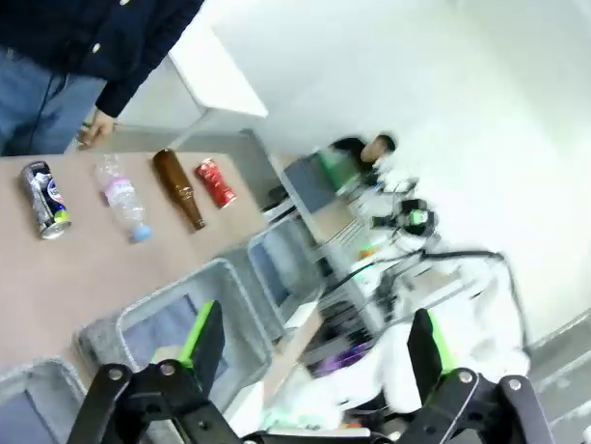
Quick one: depth of pixel <324, 166>? No need to be exact.
Answer:
2.1 m
How far from pixel <412, 69> is pixel <494, 98>? No need to be exact.
Answer:
0.6 m
I want to know how far pixel <412, 69> is from the camera. No need to be exact.
Answer:
2.4 m
